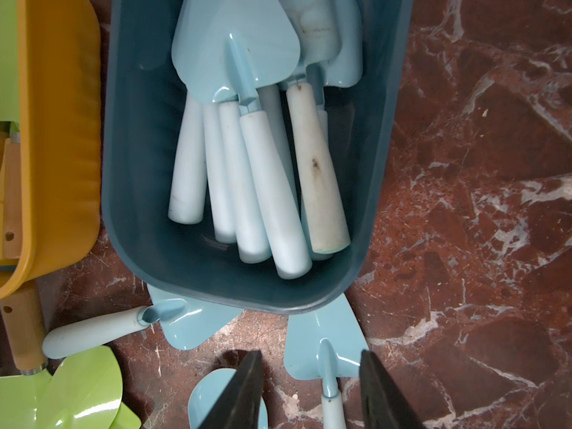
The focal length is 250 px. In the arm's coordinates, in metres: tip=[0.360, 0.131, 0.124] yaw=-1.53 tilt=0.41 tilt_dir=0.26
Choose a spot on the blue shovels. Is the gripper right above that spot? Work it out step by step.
Blue shovels: pixel (271, 189)
Spot straight below the gripper: (319, 306)
Error right in the image ≈ -0.032 m
Error up in the image ≈ 0.064 m
Image right, in the arm's axes = (cos(yaw), sin(yaw)) = (cos(-1.53), sin(-1.53)) = (0.041, -0.999)
Image up, in the arm's axes = (-sin(yaw), cos(yaw)) = (0.999, 0.041)
Move = error right × image right + error up × image up = -0.032 × (0.041, -0.999) + 0.064 × (0.999, 0.041) = (0.063, 0.035) m
New position = tip + move = (0.360, 0.131) + (0.063, 0.035) = (0.423, 0.166) m
Length of the move = √(0.063² + 0.035²) = 0.072 m
Lined up (within 0.02 m)? 0.072 ≥ 0.02, so no
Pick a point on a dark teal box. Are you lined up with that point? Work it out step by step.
Dark teal box: pixel (137, 189)
Spot straight below the gripper: (319, 306)
Error right in the image ≈ -0.127 m
Error up in the image ≈ 0.065 m
Image right, in the arm's axes = (cos(yaw), sin(yaw)) = (cos(-1.53), sin(-1.53)) = (0.041, -0.999)
Image up, in the arm's axes = (-sin(yaw), cos(yaw)) = (0.999, 0.041)
Move = error right × image right + error up × image up = -0.127 × (0.041, -0.999) + 0.065 × (0.999, 0.041) = (0.060, 0.130) m
New position = tip + move = (0.360, 0.131) + (0.060, 0.130) = (0.420, 0.261) m
Length of the move = √(0.060² + 0.130²) = 0.143 m
Lined up (within 0.02 m)? 0.143 ≥ 0.02, so no
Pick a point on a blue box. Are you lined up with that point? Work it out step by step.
Blue box: pixel (134, 159)
Spot straight below the gripper: (319, 306)
Error right in the image ≈ -0.126 m
Error up in the image ≈ 0.083 m
Image right, in the arm's axes = (cos(yaw), sin(yaw)) = (cos(-1.53), sin(-1.53)) = (0.041, -0.999)
Image up, in the arm's axes = (-sin(yaw), cos(yaw)) = (0.999, 0.041)
Move = error right × image right + error up × image up = -0.126 × (0.041, -0.999) + 0.083 × (0.999, 0.041) = (0.078, 0.129) m
New position = tip + move = (0.360, 0.131) + (0.078, 0.129) = (0.438, 0.260) m
Length of the move = √(0.078² + 0.129²) = 0.151 m
Lined up (within 0.02 m)? 0.151 ≥ 0.02, so no
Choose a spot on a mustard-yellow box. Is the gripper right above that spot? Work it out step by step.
Mustard-yellow box: pixel (61, 151)
Spot straight below the gripper: (319, 306)
Error right in the image ≈ -0.189 m
Error up in the image ≈ 0.090 m
Image right, in the arm's axes = (cos(yaw), sin(yaw)) = (cos(-1.53), sin(-1.53)) = (0.041, -0.999)
Image up, in the arm's axes = (-sin(yaw), cos(yaw)) = (0.999, 0.041)
Move = error right × image right + error up × image up = -0.189 × (0.041, -0.999) + 0.090 × (0.999, 0.041) = (0.082, 0.193) m
New position = tip + move = (0.360, 0.131) + (0.082, 0.193) = (0.442, 0.324) m
Length of the move = √(0.082² + 0.193²) = 0.210 m
Lined up (within 0.02 m)? 0.210 ≥ 0.02, so no
